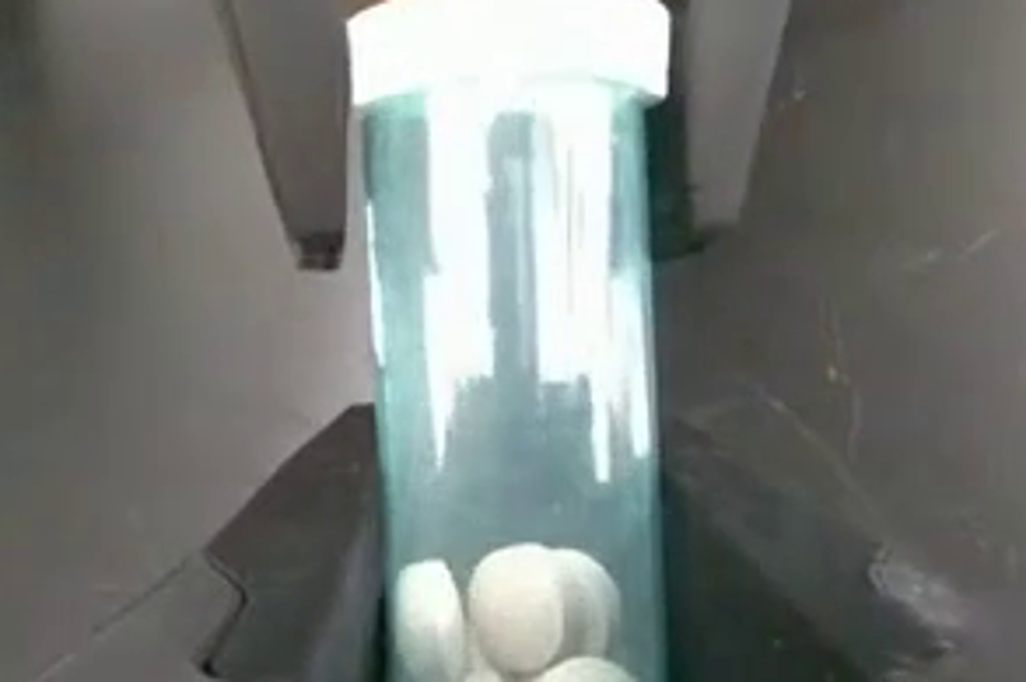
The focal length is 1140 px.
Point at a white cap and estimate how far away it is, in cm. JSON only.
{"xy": [505, 29], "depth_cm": 8.6}
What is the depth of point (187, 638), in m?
0.064
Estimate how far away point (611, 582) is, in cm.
8.7
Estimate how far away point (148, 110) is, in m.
0.400
